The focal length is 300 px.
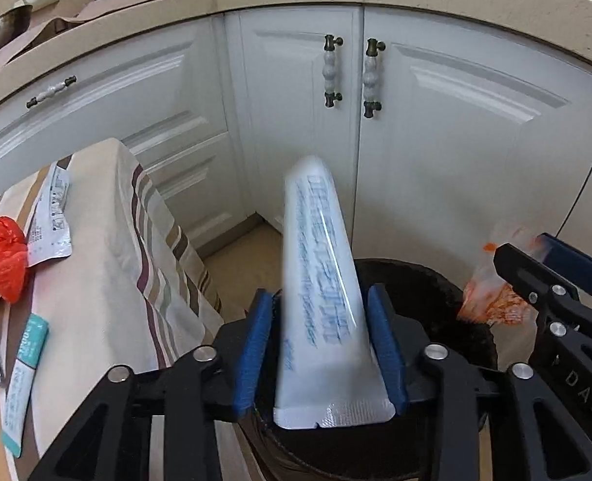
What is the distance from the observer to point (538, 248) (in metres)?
0.136

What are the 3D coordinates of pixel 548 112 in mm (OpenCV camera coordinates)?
(266, -132, 210)

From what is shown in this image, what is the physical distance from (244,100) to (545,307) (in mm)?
725

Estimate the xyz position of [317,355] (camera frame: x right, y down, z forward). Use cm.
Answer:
(0.7, 4.0, 9.9)

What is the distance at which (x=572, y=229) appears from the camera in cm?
24.4

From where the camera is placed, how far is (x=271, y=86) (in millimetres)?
558

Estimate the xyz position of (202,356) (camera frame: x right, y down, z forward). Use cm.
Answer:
(-2.7, 3.4, 7.9)

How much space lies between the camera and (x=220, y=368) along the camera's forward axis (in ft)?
0.255

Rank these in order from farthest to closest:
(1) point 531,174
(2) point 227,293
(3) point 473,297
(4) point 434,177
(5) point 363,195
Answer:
(2) point 227,293 → (5) point 363,195 → (4) point 434,177 → (1) point 531,174 → (3) point 473,297

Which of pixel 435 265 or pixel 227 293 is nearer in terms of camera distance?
pixel 435 265

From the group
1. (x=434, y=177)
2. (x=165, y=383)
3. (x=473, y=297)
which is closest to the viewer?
(x=165, y=383)

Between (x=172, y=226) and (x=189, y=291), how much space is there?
0.435ft

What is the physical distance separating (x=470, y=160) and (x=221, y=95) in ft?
1.954

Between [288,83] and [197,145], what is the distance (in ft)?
1.032

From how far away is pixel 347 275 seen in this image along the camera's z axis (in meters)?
0.117

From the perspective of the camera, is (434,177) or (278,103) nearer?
(434,177)

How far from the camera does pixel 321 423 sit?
0.288 ft

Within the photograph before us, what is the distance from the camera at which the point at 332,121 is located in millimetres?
485

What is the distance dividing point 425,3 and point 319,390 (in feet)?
1.179

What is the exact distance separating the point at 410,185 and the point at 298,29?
32.5cm

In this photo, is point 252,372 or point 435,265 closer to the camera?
point 252,372

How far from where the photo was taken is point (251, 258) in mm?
962

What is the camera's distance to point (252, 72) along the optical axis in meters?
0.580
